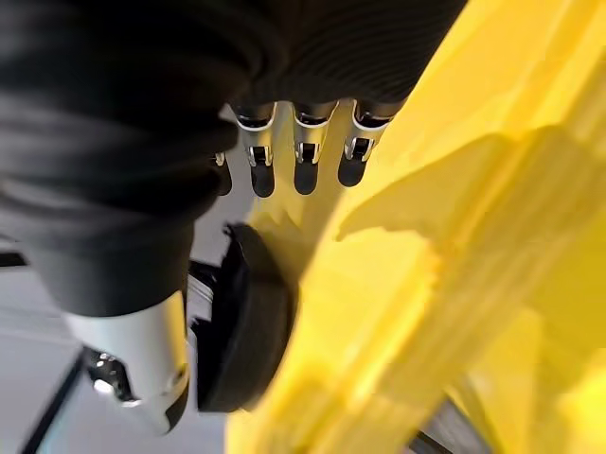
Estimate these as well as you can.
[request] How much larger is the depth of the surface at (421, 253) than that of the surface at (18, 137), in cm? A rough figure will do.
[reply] About 11 centimeters
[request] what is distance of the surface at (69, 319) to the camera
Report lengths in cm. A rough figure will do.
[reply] About 7 centimeters
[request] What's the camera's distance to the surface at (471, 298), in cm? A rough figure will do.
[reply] About 14 centimeters
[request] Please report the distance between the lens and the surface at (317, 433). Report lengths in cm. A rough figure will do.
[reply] About 19 centimeters
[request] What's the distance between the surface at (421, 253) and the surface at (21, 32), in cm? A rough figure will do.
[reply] About 16 centimeters
